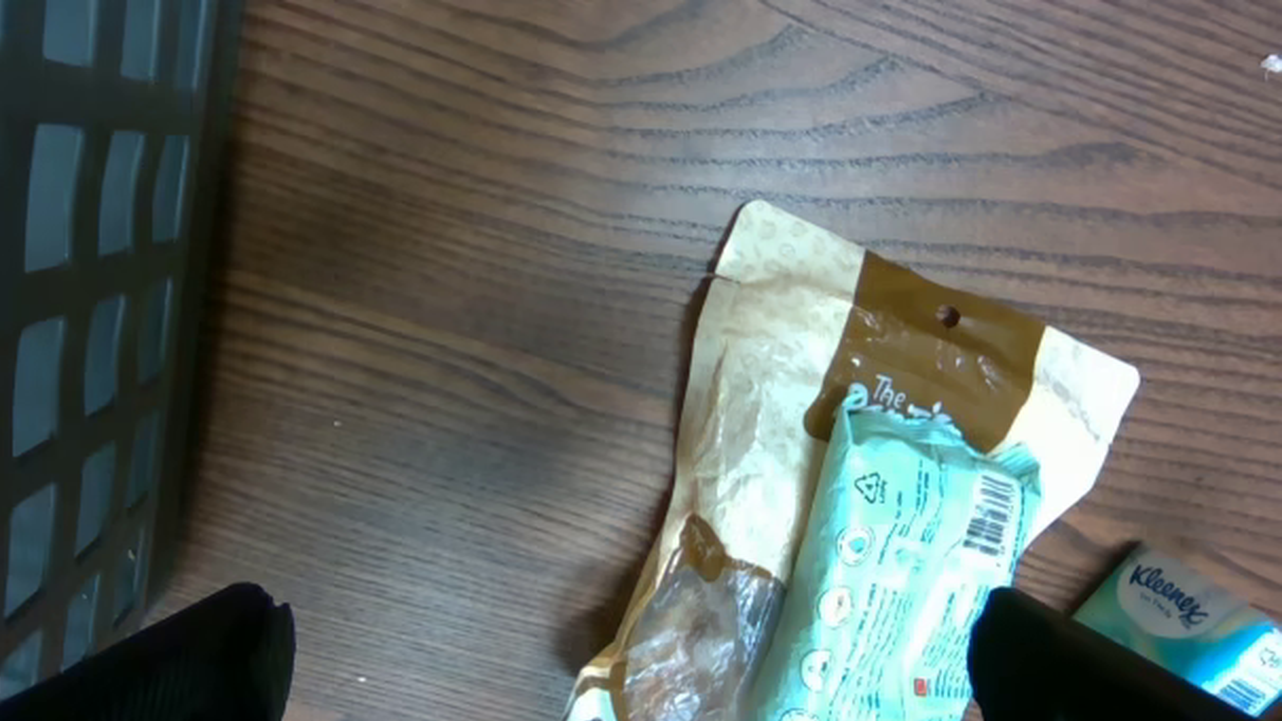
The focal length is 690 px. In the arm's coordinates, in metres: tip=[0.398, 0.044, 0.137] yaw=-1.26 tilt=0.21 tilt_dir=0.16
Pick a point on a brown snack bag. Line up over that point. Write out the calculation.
Brown snack bag: at (828, 330)
Where the gripper would land: (593, 375)
Error right in the picture ≈ 0.073 m
Error up in the picture ≈ 0.019 m
Picture right, in the arm's axes = (cos(yaw), sin(yaw)) = (cos(-1.26), sin(-1.26)) = (0.306, -0.952)
Picture up, in the arm's axes = (-sin(yaw), cos(yaw)) = (0.952, 0.306)
Move = error right × picture right + error up × picture up = 0.073 × (0.306, -0.952) + 0.019 × (0.952, 0.306) = (0.040, -0.064) m
Goal = tip + move = (0.398, 0.044) + (0.040, -0.064) = (0.438, -0.020) m
Distance to move = √(0.040² + (-0.064)²) = 0.075 m
Lined up to begin with (within 0.02 m)? 0.075 ≥ 0.02, so no
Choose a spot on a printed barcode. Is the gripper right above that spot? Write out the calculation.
Printed barcode: at (997, 493)
Where the gripper would land: (593, 375)
Error right in the picture ≈ 0.127 m
Error up in the picture ≈ -0.030 m
Picture right, in the arm's axes = (cos(yaw), sin(yaw)) = (cos(-1.26), sin(-1.26)) = (0.306, -0.952)
Picture up, in the arm's axes = (-sin(yaw), cos(yaw)) = (0.952, 0.306)
Move = error right × picture right + error up × picture up = 0.127 × (0.306, -0.952) + (-0.030) × (0.952, 0.306) = (0.010, -0.130) m
Goal = tip + move = (0.398, 0.044) + (0.010, -0.130) = (0.408, -0.086) m
Distance to move = √(0.010² + (-0.130)²) = 0.130 m
Lined up (within 0.02 m)? 0.130 ≥ 0.02, so no
